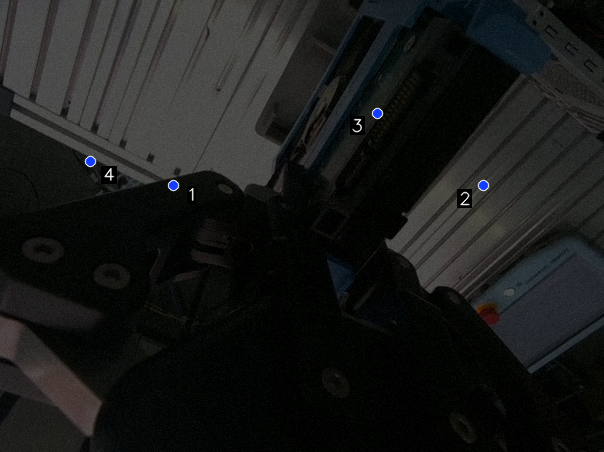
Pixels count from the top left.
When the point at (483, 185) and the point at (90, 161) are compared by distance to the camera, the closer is the point at (483, 185).
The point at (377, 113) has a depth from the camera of 4.4 in.
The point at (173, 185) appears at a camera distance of 4.1 in.
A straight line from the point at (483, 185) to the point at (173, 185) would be 20.7 in long.
